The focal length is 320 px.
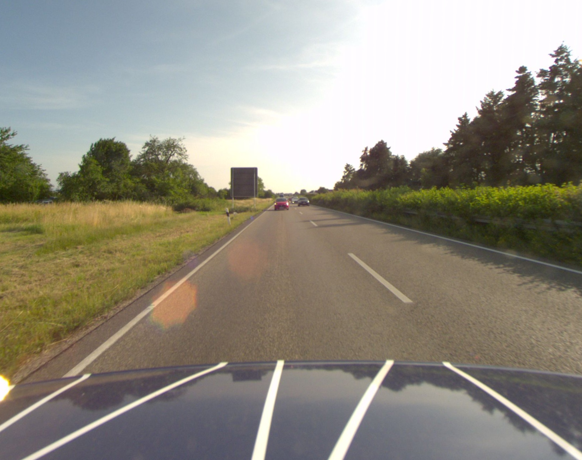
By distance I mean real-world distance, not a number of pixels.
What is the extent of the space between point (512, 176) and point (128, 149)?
1756 inches

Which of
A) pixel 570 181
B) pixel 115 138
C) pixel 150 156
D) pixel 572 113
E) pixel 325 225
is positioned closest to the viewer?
pixel 325 225

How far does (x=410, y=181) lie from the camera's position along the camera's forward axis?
249 feet

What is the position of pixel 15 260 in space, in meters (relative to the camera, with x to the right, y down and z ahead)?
(-8.45, 0.90, 9.73)

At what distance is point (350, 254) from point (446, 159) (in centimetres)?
4636

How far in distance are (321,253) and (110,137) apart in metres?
36.3

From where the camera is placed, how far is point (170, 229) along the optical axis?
18.5 m

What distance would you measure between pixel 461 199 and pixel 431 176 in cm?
4725

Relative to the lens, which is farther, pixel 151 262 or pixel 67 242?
pixel 67 242

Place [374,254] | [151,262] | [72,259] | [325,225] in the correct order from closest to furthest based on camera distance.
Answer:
1. [151,262]
2. [374,254]
3. [72,259]
4. [325,225]

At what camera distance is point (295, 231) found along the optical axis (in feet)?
49.3

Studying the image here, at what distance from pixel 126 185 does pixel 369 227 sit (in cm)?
3570

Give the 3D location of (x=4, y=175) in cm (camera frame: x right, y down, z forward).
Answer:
(-2809, -537, 3034)

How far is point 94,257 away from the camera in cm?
1042

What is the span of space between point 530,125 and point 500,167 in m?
5.42

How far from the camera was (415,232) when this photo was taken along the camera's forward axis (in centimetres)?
1368

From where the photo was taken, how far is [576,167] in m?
28.7

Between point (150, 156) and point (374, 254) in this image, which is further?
point (150, 156)

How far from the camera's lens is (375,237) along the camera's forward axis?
1240 centimetres

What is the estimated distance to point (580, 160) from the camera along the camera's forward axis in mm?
27317

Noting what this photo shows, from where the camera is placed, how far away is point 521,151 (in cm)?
3648

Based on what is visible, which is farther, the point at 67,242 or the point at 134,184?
the point at 134,184

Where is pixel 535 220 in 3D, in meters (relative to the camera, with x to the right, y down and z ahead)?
(6.21, -0.27, 8.44)
